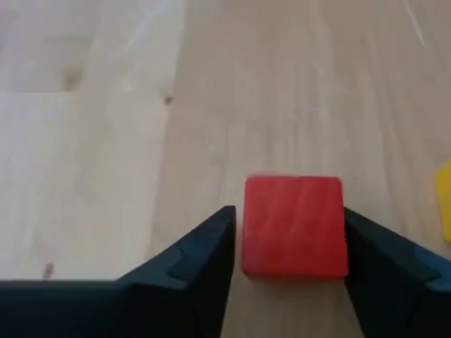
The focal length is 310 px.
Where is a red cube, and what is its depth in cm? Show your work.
Pixel: (294, 248)
Edge pixels: (243, 227), (344, 227)
Apparent span = 344 - 243 = 101 px
Actual span ≈ 2.9 cm
Depth = focal length · actual span / apparent span = 310 · 2.9 / 101 = 8.9 cm
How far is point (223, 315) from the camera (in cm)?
8.9
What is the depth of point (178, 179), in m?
0.124
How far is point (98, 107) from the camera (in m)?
0.139
